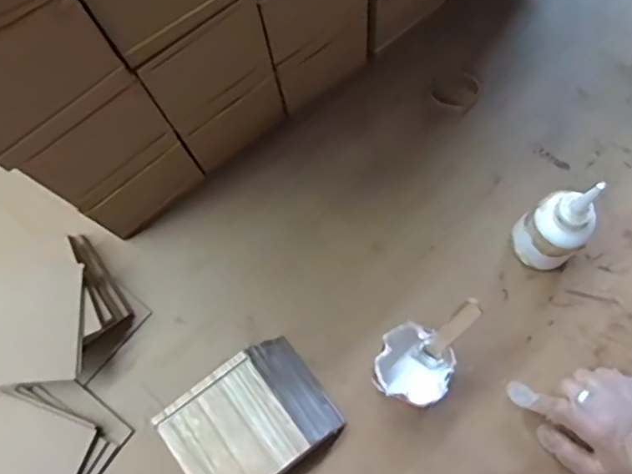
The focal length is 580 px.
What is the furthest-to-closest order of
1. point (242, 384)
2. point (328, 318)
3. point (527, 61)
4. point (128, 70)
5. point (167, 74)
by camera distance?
point (527, 61), point (328, 318), point (242, 384), point (167, 74), point (128, 70)

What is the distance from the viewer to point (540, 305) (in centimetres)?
58.5

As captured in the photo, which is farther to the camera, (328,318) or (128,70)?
(328,318)

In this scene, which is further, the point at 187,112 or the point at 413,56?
the point at 413,56

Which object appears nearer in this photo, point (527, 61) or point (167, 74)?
point (167, 74)

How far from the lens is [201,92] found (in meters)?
0.532

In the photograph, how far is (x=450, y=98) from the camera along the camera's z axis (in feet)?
2.119

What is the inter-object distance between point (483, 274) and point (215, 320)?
0.287 meters

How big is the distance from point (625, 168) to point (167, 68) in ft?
1.593

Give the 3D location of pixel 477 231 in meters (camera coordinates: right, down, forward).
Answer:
(0.173, -0.006, 0.605)

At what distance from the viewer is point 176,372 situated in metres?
0.602

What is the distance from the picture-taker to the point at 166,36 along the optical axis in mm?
441

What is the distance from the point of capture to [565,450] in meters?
0.530

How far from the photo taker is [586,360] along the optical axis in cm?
55.9

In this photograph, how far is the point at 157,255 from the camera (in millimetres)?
635

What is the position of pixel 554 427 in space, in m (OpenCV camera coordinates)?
(0.228, 0.182, 0.535)

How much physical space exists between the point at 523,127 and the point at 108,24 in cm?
44.5

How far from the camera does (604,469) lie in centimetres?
50.6

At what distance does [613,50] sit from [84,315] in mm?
657

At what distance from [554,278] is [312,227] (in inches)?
10.31

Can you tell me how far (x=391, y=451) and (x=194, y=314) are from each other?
247 mm

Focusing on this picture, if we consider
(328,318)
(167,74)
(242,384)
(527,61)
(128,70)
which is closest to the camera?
(128,70)

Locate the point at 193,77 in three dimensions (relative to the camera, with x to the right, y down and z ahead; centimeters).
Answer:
(-10.5, -13.8, 50.6)
